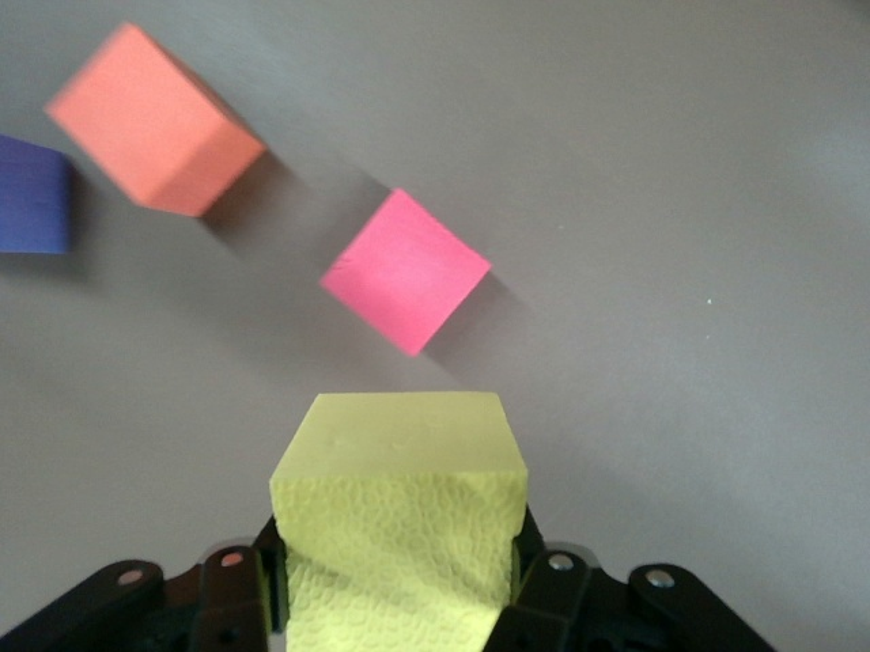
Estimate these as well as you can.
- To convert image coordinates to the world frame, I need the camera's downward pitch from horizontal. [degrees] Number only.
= 83
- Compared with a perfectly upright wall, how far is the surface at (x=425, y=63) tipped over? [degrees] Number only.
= 90
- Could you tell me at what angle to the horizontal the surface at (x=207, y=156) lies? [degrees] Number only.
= 89
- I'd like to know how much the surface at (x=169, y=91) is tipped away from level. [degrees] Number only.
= 0
